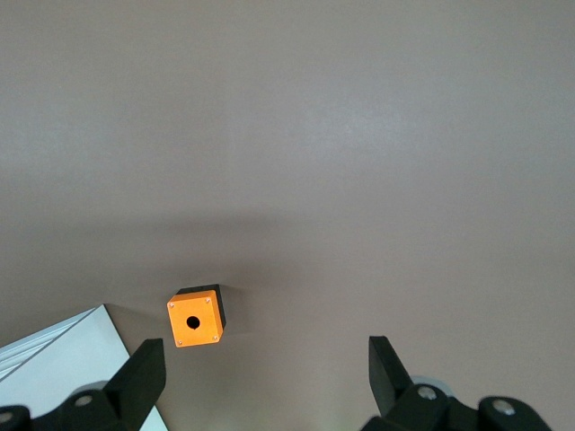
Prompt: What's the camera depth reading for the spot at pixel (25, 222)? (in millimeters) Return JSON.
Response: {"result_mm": 593}

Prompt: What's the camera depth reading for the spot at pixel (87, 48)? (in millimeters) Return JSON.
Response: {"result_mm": 550}

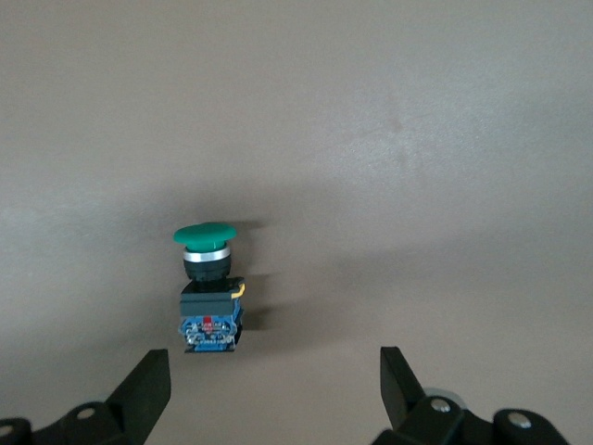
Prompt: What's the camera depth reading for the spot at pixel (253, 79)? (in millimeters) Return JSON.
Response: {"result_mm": 233}

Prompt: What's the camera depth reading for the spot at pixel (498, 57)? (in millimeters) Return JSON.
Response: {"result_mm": 229}

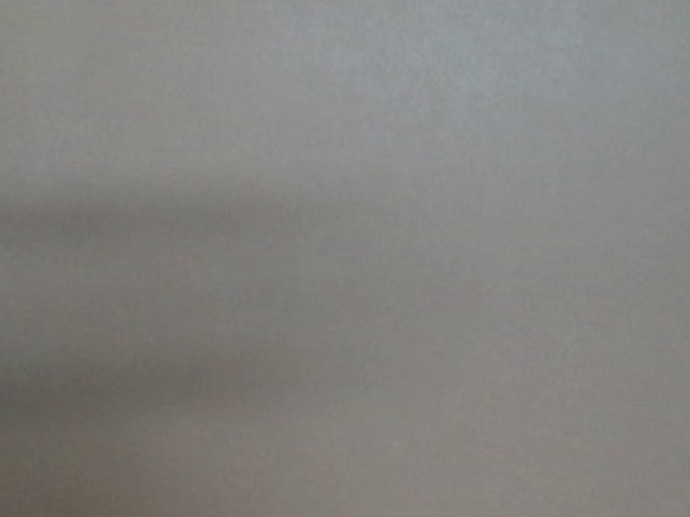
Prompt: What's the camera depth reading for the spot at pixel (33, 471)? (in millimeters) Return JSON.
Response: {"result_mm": 576}

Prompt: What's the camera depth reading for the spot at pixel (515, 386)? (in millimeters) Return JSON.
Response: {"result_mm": 584}

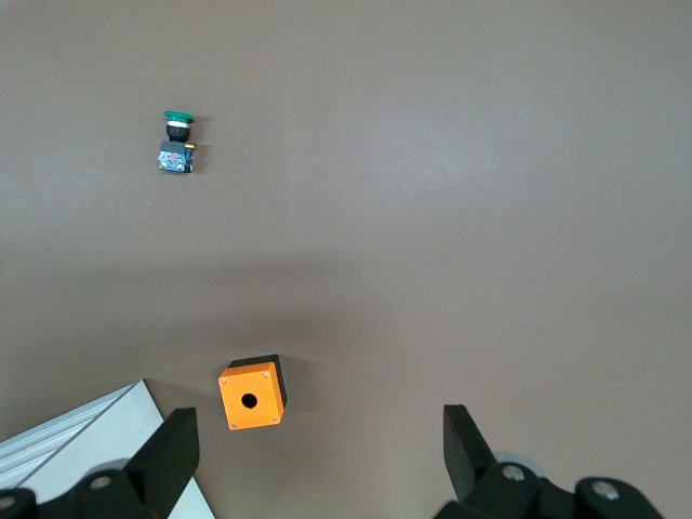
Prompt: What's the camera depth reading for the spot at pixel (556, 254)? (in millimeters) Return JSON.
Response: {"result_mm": 589}

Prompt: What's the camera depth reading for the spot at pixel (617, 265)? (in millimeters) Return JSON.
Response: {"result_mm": 589}

